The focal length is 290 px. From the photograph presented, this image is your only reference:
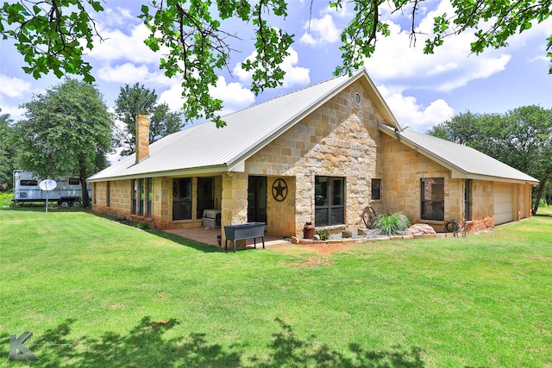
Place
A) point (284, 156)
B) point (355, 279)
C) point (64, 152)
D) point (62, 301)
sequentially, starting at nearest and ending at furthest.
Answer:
point (62, 301) → point (355, 279) → point (284, 156) → point (64, 152)

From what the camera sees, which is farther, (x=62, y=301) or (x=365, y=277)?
(x=365, y=277)

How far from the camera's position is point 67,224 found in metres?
14.4

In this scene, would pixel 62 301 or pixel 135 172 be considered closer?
pixel 62 301

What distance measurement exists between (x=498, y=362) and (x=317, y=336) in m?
1.98

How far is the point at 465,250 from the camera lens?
29.4ft

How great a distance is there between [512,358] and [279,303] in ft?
9.76

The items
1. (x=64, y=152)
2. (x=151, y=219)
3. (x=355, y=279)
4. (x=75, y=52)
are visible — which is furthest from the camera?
(x=64, y=152)

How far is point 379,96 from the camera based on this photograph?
43.7ft

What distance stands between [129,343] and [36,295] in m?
2.74

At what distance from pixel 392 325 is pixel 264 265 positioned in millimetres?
3589

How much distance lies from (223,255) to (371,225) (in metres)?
7.77

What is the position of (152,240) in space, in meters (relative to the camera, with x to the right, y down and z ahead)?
(-4.36, 1.97, 10.30)

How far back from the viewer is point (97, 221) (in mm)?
15570

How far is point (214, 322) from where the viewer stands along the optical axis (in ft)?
13.3

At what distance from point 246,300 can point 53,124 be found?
26.4 m

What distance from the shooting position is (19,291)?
5125 mm

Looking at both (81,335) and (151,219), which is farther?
(151,219)

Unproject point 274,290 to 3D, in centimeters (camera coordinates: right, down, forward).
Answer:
(-2, 194, 535)

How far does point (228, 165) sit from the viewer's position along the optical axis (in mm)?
8211

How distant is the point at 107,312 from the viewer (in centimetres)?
433

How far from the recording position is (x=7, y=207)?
2542cm

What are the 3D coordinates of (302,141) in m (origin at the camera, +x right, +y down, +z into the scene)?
(0.96, -1.54, 10.67)
